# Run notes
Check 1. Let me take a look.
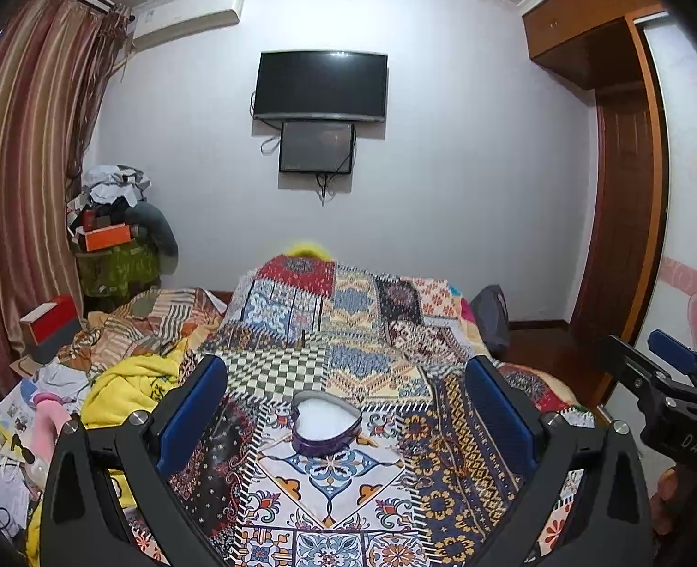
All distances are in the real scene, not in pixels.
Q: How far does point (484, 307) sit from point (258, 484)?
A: About 1.67 m apart.
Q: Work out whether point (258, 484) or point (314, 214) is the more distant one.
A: Point (314, 214) lies farther out.
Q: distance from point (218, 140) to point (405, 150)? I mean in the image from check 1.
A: ~1.10 m
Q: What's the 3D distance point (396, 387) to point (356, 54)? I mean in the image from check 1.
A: About 1.65 m apart.
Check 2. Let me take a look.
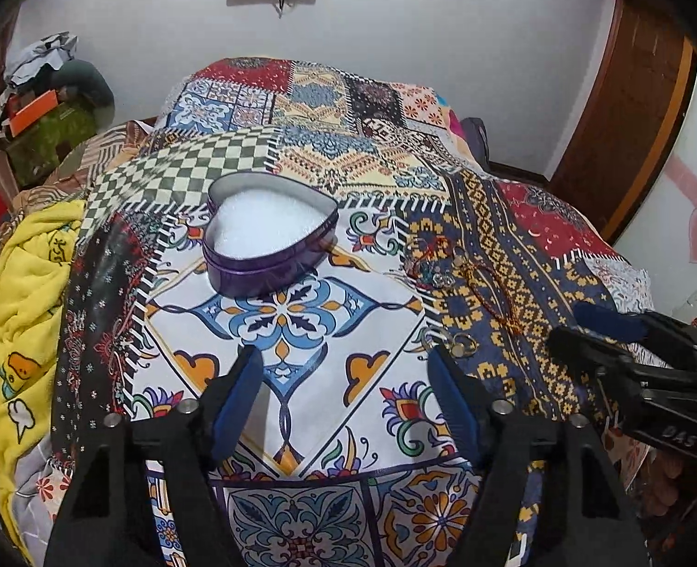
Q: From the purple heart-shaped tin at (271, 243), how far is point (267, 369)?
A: Around 0.08 m.
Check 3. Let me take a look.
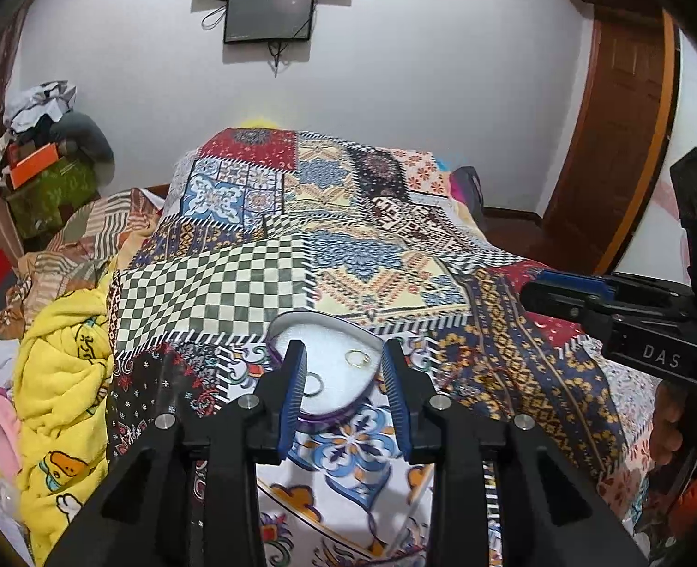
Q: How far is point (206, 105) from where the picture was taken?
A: 1.06 m from the camera.
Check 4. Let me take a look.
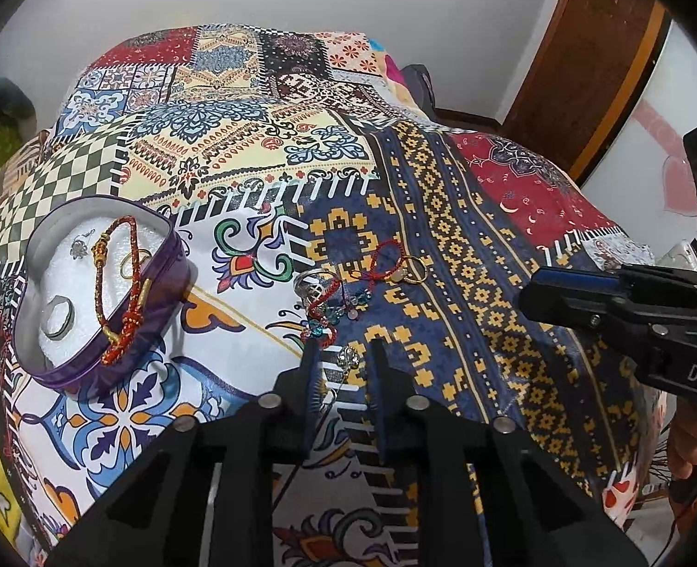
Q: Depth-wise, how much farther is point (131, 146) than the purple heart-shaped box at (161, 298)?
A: Point (131, 146) sits 0.03 m further back.
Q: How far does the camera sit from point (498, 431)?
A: Point (498, 431) sits about 0.06 m away.
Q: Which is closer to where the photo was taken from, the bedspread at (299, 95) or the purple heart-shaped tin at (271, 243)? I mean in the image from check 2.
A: Closer: the purple heart-shaped tin
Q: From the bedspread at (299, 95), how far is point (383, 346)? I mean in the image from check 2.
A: Somewhere around 0.62 m.
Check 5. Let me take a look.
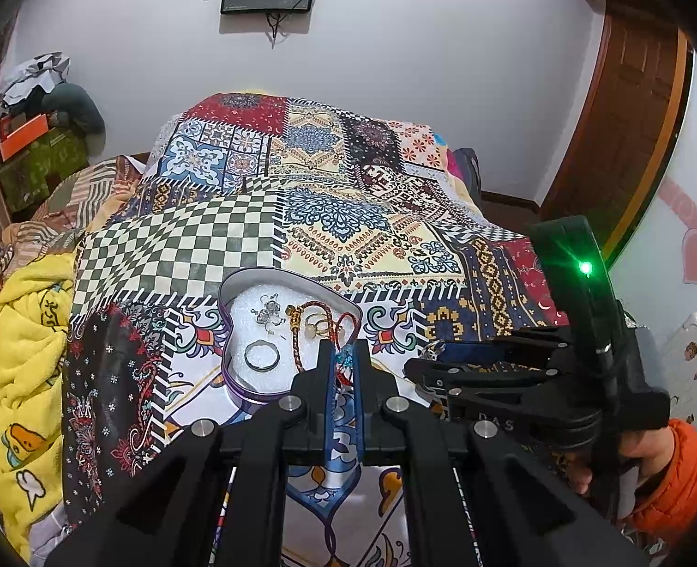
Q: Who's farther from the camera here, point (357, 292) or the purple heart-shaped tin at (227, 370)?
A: point (357, 292)
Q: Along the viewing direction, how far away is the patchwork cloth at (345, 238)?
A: It's about 0.26 m away.
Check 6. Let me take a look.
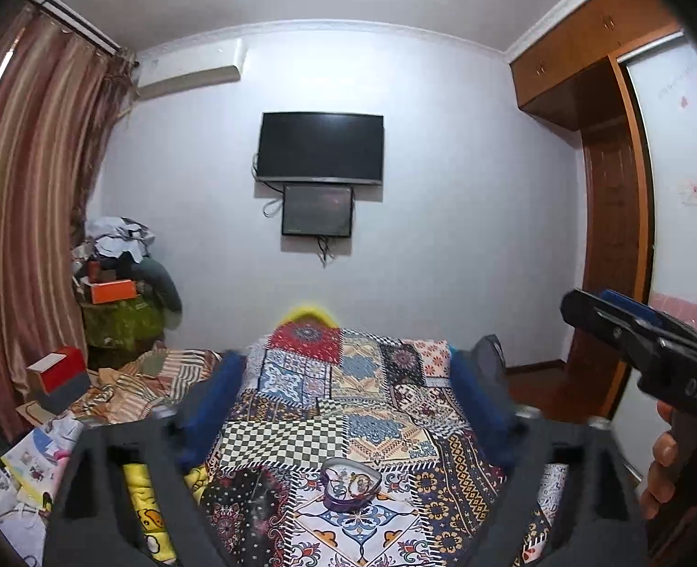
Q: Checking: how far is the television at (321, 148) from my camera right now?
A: 1.50 m, roughly.
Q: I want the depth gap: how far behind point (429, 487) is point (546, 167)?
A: Estimated 1.26 m.
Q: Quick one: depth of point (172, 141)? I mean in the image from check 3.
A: It's roughly 1.13 m from the lens.
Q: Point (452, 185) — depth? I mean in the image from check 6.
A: Looks like 1.63 m.
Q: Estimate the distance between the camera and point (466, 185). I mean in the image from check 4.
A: Approximately 0.20 m.
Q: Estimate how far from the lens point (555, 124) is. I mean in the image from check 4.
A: It's roughly 1.18 m from the lens.
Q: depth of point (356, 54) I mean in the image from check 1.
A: I'd say 1.22 m.
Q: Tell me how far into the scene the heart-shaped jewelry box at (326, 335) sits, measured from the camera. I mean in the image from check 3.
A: The depth is 0.25 m.
